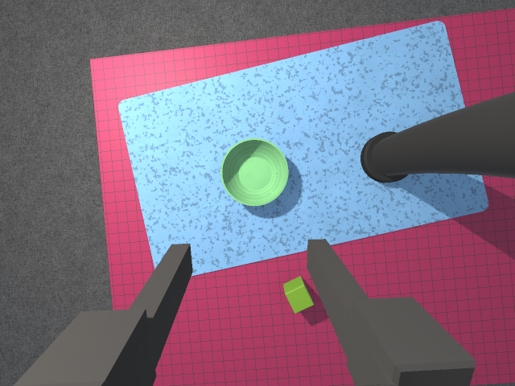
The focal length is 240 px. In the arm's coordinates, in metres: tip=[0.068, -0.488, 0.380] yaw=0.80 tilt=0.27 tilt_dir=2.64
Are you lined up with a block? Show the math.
Block: at (298, 294)
Spot straight below the gripper: (261, 212)
Gap right in the image ≈ 0.059 m
Gap up in the image ≈ -0.137 m
Image right, in the arm's axes = (cos(yaw), sin(yaw)) = (cos(0.80), sin(0.80)) = (0.697, 0.717)
Image up, in the arm's axes = (-sin(yaw), cos(yaw)) = (-0.717, 0.697)
Move = gap right × image right + gap up × image up = 0.059 × (0.697, 0.717) + (-0.137) × (-0.717, 0.697) = (0.139, -0.053) m
Goal = tip + move = (0.068, -0.488) + (0.139, -0.053) = (0.207, -0.541) m
Distance to move = √(0.139² + (-0.053)²) = 0.149 m
Lined up (within 0.02 m)? 0.149 ≥ 0.02, so no
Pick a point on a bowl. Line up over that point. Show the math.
Bowl: at (254, 172)
Spot straight below the gripper: (261, 212)
Gap right in the image ≈ -0.010 m
Gap up in the image ≈ 0.075 m
Image right, in the arm's axes = (cos(yaw), sin(yaw)) = (cos(0.80), sin(0.80)) = (0.697, 0.717)
Image up, in the arm's axes = (-sin(yaw), cos(yaw)) = (-0.717, 0.697)
Move = gap right × image right + gap up × image up = -0.010 × (0.697, 0.717) + 0.075 × (-0.717, 0.697) = (-0.061, 0.045) m
Goal = tip + move = (0.068, -0.488) + (-0.061, 0.045) = (0.007, -0.443) m
Distance to move = √((-0.061)² + 0.045²) = 0.076 m
Already lined up (within 0.02 m)? 0.076 ≥ 0.02, so no
